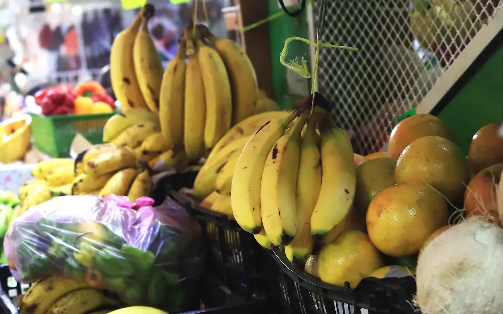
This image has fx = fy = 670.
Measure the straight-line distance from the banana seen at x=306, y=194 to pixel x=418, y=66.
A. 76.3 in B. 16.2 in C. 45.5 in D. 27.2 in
B
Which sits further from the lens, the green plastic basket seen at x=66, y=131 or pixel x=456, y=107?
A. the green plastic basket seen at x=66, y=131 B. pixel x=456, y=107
A
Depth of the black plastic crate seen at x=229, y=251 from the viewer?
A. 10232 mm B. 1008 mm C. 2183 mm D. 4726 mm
B
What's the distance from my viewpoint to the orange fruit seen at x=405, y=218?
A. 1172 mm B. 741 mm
B
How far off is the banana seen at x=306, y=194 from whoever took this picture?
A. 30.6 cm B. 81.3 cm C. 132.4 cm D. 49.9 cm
B
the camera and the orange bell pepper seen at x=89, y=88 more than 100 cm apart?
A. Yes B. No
A
